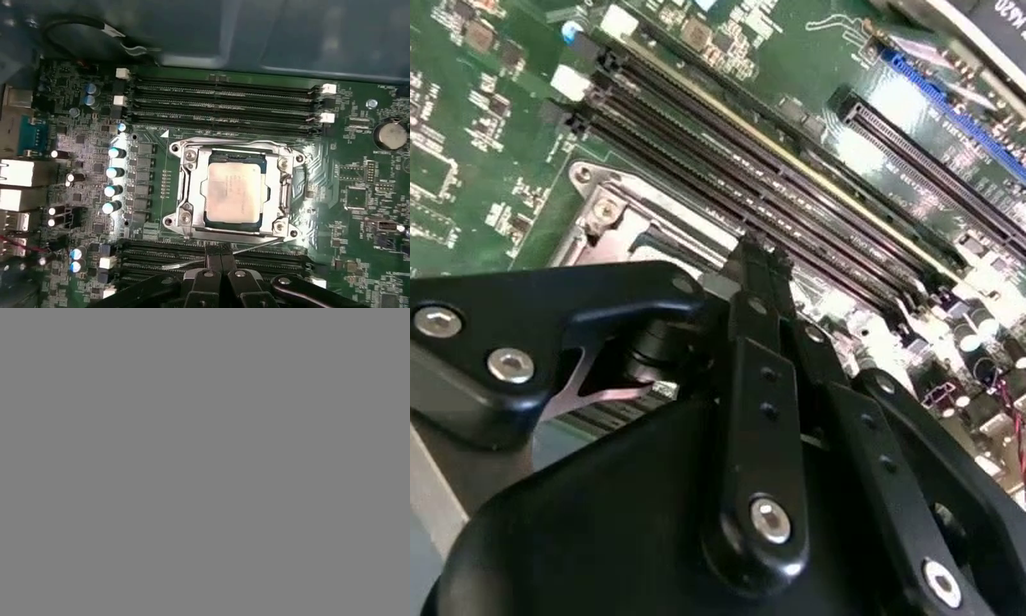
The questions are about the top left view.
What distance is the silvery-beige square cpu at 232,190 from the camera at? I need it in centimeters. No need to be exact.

18 cm

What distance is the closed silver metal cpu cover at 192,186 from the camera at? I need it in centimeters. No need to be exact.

19 cm

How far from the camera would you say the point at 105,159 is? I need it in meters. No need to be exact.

0.19 m

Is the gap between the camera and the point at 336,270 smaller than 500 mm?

yes

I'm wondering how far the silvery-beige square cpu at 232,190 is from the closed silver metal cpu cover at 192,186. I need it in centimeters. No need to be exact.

3 cm

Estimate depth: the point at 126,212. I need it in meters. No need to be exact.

0.19 m

